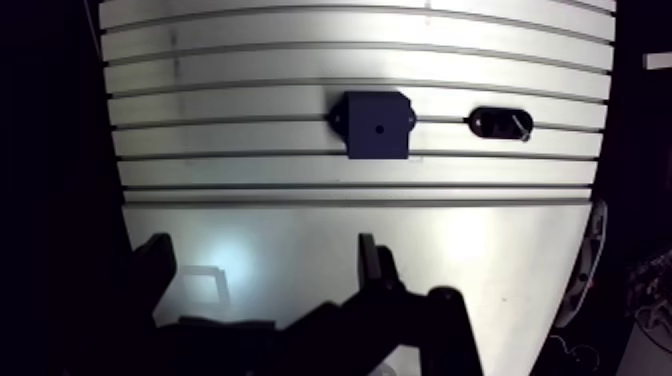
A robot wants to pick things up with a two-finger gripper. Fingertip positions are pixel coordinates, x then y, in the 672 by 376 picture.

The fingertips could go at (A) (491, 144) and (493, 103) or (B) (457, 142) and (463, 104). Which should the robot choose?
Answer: A

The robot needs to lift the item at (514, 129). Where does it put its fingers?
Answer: [[505, 106], [511, 151]]

